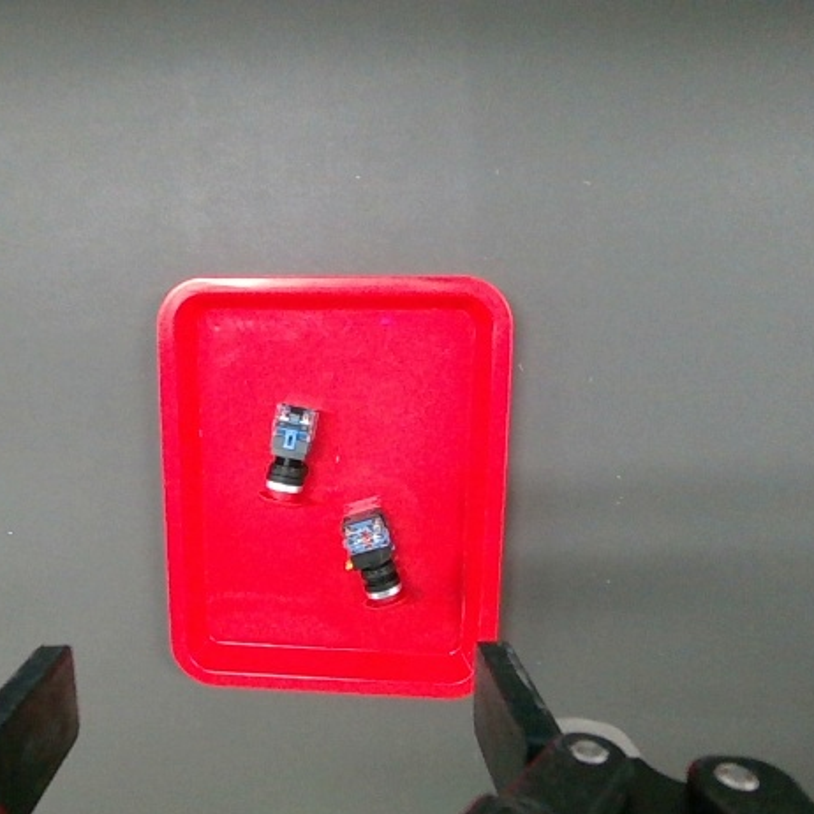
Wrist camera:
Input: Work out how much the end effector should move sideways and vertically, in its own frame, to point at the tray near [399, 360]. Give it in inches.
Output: Right 2.8 in, up 3.3 in.
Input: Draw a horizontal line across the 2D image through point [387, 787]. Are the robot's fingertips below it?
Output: No.
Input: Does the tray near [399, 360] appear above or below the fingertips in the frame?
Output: Above.
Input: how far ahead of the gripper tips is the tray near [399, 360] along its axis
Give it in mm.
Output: About 379 mm.
